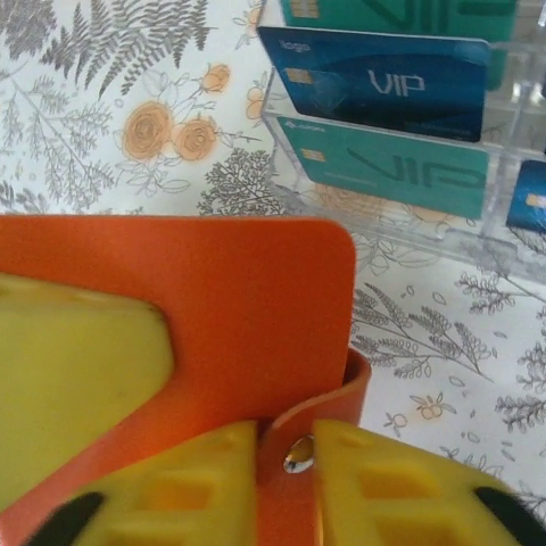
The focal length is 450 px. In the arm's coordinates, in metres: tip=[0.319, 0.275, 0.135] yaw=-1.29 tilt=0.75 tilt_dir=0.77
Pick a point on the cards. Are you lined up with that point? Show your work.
Cards: pixel (391, 84)
Going straight down, the gripper lands at: (287, 441)
Offset right in the picture ≈ 0.019 m
Offset up in the picture ≈ 0.118 m
Picture right, in the arm's axes = (cos(yaw), sin(yaw)) = (cos(-1.29), sin(-1.29)) = (0.277, -0.961)
Picture up, in the arm's axes = (-sin(yaw), cos(yaw)) = (0.961, 0.277)
Move = offset right × picture right + offset up × picture up = 0.019 × (0.277, -0.961) + 0.118 × (0.961, 0.277) = (0.119, 0.014) m
Goal = tip + move = (0.319, 0.275) + (0.119, 0.014) = (0.438, 0.289) m
Length of the move = √(0.119² + 0.014²) = 0.120 m
Lined up (within 0.02 m)? 0.120 ≥ 0.02, so no
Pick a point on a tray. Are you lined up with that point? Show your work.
Tray: pixel (448, 246)
Going straight down, the gripper lands at: (287, 441)
Offset right in the picture ≈ 0.030 m
Offset up in the picture ≈ 0.067 m
Picture right, in the arm's axes = (cos(yaw), sin(yaw)) = (cos(-1.29), sin(-1.29)) = (0.277, -0.961)
Picture up, in the arm's axes = (-sin(yaw), cos(yaw)) = (0.961, 0.277)
Move = offset right × picture right + offset up × picture up = 0.030 × (0.277, -0.961) + 0.067 × (0.961, 0.277) = (0.073, -0.010) m
Goal = tip + move = (0.319, 0.275) + (0.073, -0.010) = (0.392, 0.265) m
Length of the move = √(0.073² + (-0.010)²) = 0.074 m
Lined up (within 0.02 m)? 0.074 ≥ 0.02, so no
